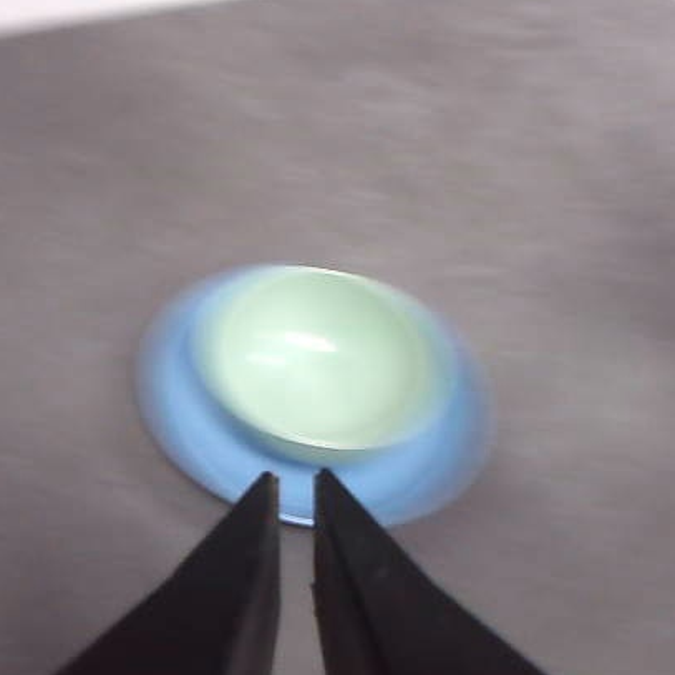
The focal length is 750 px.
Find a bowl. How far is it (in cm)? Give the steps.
Pixel: (327, 359)
Opposite edges: (246, 280), (403, 437)
Size in pixels = sqrt((403 - 246)^2 + (437 - 280)^2) = 222 px
Real size: about 14.1 cm
Depth = focal length * real size / size in pixels = 750 * 14.1 / 222 = 47.6 cm
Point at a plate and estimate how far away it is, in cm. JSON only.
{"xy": [161, 398], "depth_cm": 46.8}
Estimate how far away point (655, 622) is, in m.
0.402
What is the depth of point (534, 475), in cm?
46.1
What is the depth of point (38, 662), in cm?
35.9
